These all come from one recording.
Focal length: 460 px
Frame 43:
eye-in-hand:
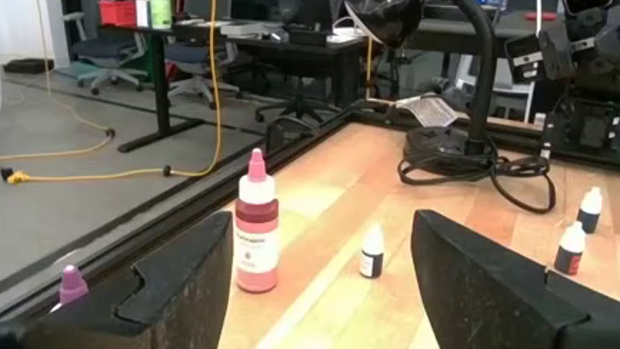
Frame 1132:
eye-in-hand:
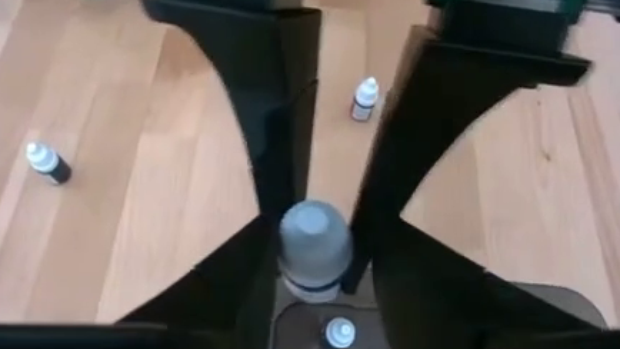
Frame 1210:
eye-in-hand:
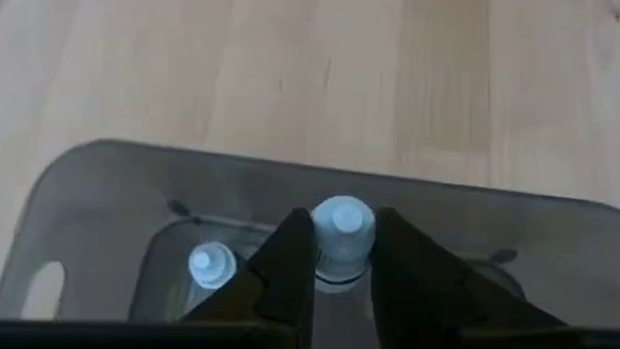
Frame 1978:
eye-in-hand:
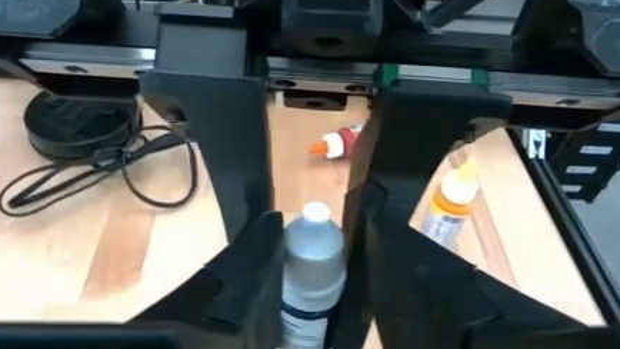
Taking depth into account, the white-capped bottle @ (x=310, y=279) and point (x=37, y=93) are 58.9 centimetres apart.
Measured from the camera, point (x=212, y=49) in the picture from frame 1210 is 25.2 centimetres away.
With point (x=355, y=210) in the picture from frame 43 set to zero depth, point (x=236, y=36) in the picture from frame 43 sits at 160.9 centimetres.
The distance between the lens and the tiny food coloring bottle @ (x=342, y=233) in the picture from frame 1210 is 9.5 centimetres.
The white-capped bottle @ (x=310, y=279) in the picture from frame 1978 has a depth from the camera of 11.3 centimetres.
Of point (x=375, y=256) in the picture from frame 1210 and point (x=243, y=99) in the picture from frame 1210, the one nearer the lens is point (x=375, y=256) in the picture from frame 1210.
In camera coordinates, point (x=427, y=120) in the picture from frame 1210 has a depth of 23.8 centimetres.
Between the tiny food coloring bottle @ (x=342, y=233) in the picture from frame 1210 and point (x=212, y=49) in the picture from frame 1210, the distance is 18.7 centimetres.
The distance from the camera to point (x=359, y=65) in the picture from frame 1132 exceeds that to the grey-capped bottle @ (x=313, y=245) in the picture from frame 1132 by 32.3 centimetres.
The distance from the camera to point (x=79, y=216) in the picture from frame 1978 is 45.1 centimetres.
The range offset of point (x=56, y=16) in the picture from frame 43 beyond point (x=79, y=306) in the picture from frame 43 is 421.5 centimetres.
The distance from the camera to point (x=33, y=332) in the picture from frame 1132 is 3.4 centimetres.
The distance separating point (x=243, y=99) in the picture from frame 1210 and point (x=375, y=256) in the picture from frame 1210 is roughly 17.7 centimetres.
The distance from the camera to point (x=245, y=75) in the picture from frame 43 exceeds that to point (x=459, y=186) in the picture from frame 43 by 352.9 centimetres.
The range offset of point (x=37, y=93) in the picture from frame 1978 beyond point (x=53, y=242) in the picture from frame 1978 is 14.2 centimetres.
